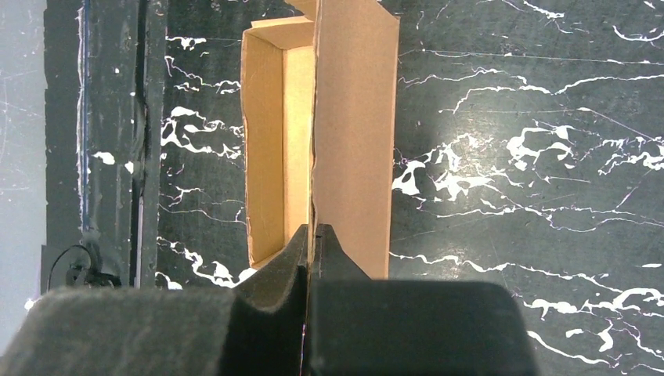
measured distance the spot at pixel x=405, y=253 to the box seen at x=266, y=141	143 millimeters
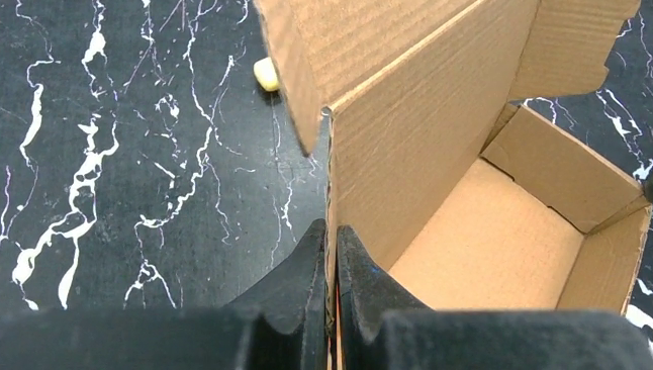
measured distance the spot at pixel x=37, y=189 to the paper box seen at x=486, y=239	287 millimeters
